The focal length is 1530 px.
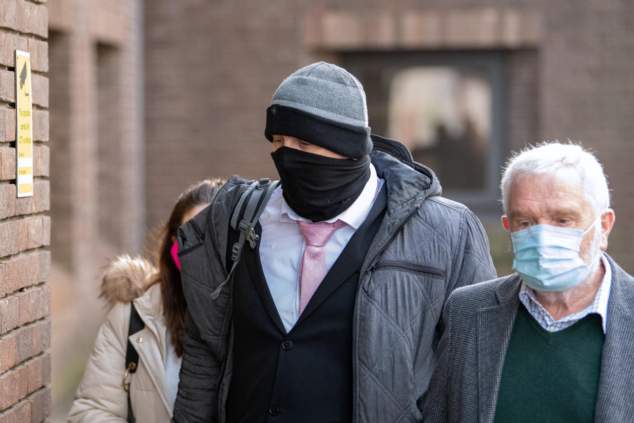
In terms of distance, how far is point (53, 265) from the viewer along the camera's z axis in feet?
39.2

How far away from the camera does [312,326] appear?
4.60 metres

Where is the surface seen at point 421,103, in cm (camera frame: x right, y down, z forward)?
(101, -104, 1474)

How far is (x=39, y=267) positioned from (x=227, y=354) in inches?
29.8

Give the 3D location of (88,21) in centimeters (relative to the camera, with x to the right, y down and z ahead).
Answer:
(-183, -152, 1224)

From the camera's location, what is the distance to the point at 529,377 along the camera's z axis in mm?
3783

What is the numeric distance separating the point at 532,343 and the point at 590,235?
31 centimetres

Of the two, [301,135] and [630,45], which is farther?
[630,45]

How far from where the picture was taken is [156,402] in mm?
5504

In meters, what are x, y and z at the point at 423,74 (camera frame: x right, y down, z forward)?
(1.01, -1.30, 14.63)

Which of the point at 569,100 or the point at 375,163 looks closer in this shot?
the point at 375,163

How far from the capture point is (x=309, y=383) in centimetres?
455

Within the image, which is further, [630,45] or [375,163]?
[630,45]

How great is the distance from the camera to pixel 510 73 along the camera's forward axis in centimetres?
1441

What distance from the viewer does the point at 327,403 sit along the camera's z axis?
14.9 ft

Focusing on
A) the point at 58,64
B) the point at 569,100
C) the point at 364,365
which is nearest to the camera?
the point at 364,365

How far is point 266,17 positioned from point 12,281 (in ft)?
31.1

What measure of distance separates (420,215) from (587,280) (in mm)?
1000

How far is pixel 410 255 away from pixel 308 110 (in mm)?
540

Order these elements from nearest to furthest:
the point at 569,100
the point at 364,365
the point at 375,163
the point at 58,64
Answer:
the point at 364,365 < the point at 375,163 < the point at 58,64 < the point at 569,100

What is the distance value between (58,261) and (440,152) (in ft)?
14.3

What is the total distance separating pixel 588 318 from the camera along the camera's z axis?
3.78 metres

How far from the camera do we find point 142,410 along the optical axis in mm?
5524
